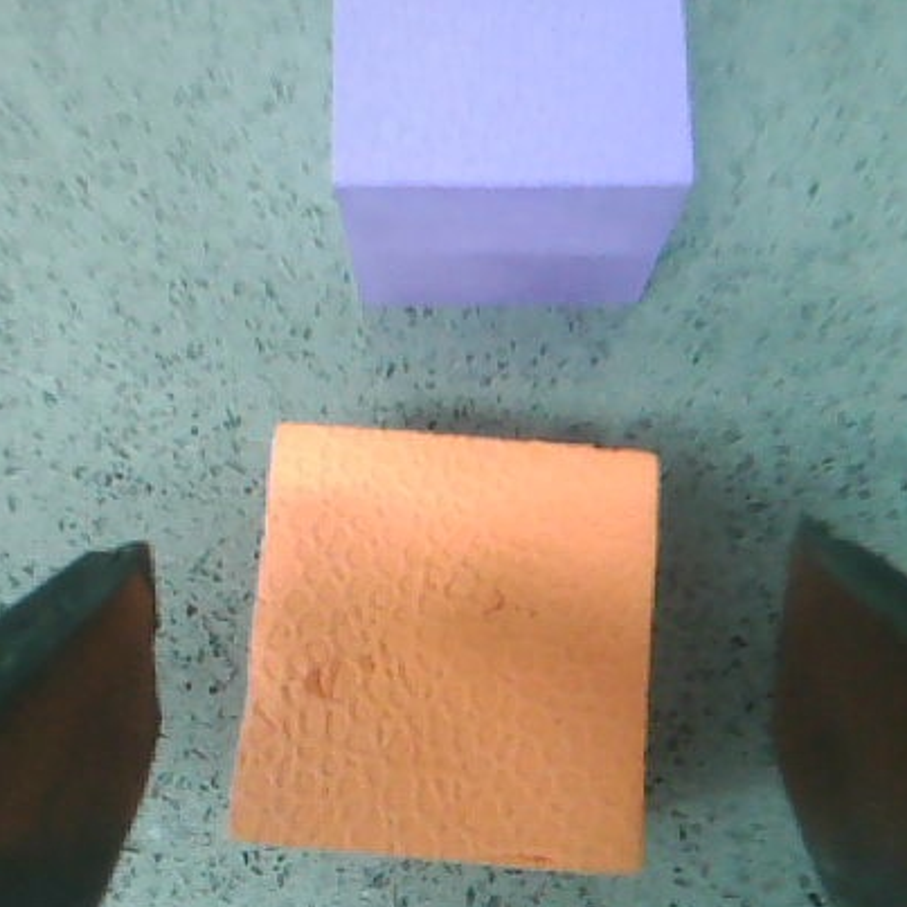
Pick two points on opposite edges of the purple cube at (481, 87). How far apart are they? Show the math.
Actual span ≈ 6.0 cm
Endpoints: (334, 87), (687, 87)
Span in the image = 687 − 334 = 353 px
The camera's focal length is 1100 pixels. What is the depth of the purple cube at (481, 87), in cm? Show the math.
Depth = focal length × actual span ÷ span in the image = 1100 × 6.0 ÷ 353 = 18.7 cm
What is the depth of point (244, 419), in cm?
23.3
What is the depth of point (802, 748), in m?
0.107
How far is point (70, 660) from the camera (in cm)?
9.1
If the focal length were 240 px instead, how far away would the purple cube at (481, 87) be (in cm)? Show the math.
Depth = focal length × actual span ÷ span in the image = 240 × 6.0 ÷ 353 = 4.1 cm
